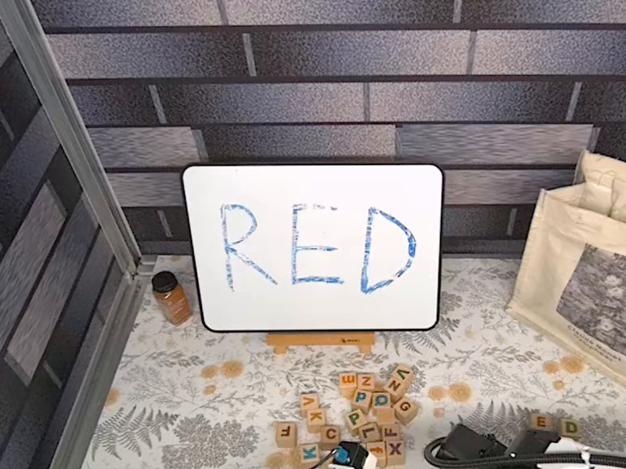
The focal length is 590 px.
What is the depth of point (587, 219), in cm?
90.2
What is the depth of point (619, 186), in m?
0.974
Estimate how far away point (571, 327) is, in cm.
103.4
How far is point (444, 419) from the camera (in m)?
0.999
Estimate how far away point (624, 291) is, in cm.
94.7
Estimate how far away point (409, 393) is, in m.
1.031
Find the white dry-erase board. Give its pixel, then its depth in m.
(280, 247), 0.984 m
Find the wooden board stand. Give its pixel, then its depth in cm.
(365, 342), 105.8 cm
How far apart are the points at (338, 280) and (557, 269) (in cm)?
36.8
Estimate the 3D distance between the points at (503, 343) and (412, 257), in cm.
25.4
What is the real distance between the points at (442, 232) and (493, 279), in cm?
26.7
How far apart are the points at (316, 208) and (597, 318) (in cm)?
49.9
